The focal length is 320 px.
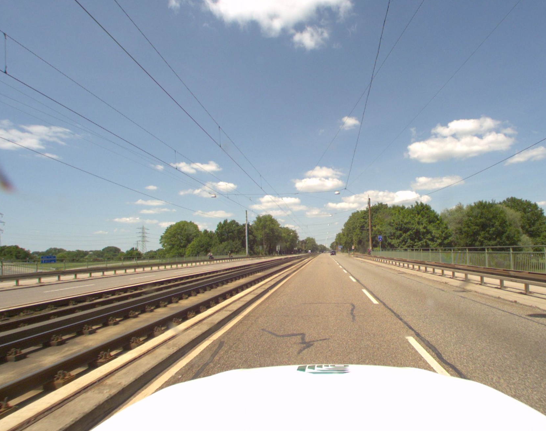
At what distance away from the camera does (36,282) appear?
70.7 ft

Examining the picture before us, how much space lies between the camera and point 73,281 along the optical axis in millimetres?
21827

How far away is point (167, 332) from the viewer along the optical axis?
6240mm

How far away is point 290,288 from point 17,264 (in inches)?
801

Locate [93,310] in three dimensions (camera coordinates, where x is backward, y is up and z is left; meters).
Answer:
(-9.05, -2.54, 4.65)

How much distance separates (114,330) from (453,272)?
13231 millimetres

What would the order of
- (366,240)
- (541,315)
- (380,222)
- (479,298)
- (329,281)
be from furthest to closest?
(366,240) > (380,222) > (329,281) > (479,298) > (541,315)

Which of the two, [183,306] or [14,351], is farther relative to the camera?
[183,306]

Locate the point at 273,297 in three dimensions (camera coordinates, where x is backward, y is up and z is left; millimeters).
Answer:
(-9933, -2555, -89)

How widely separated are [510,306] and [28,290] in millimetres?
20360

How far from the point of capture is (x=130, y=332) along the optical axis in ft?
21.2

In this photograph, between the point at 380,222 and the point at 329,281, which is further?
the point at 380,222

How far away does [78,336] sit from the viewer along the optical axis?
6379 millimetres

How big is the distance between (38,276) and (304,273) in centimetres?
1528

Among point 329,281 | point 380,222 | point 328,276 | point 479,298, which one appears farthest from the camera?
point 380,222

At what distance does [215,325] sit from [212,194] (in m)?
32.1

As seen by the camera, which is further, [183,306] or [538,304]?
[183,306]

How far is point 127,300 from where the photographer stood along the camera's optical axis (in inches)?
414

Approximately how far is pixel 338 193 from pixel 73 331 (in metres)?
30.3

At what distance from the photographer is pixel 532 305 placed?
6657mm

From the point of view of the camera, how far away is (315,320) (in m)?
6.57

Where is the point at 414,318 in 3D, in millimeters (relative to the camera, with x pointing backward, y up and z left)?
(-6158, -2121, -2992)

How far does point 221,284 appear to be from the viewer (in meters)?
14.2
